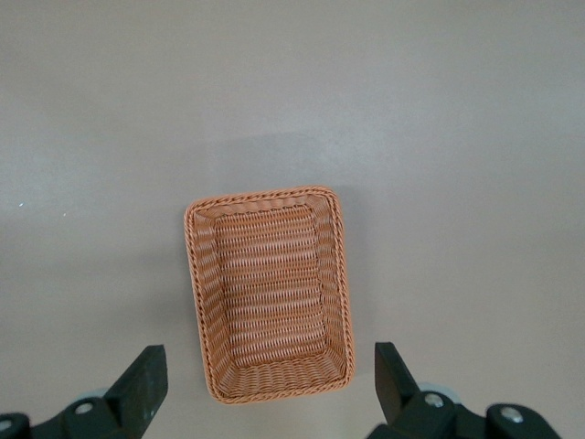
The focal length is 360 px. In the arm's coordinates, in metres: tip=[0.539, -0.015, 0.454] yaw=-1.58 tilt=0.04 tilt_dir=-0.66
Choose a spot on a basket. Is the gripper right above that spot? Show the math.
Basket: pixel (267, 260)
Where the gripper would land: (279, 234)
Gap right in the picture ≈ -0.023 m
Gap up in the picture ≈ -0.044 m
Picture right, in the arm's axes = (cos(yaw), sin(yaw)) = (cos(-1.58), sin(-1.58)) = (-0.009, -1.000)
Picture up, in the arm's axes = (-sin(yaw), cos(yaw)) = (1.000, -0.009)
Move = gap right · picture right + gap up · picture up = -0.023 · (-0.009, -1.000) + (-0.044) · (1.000, -0.009) = (-0.044, 0.023) m
Target = tip + move = (0.539, -0.015) + (-0.044, 0.023) = (0.495, 0.008) m
Distance to move = √((-0.044)² + 0.023²) = 0.050 m
Lined up (within 0.02 m)? 0.050 ≥ 0.02, so no
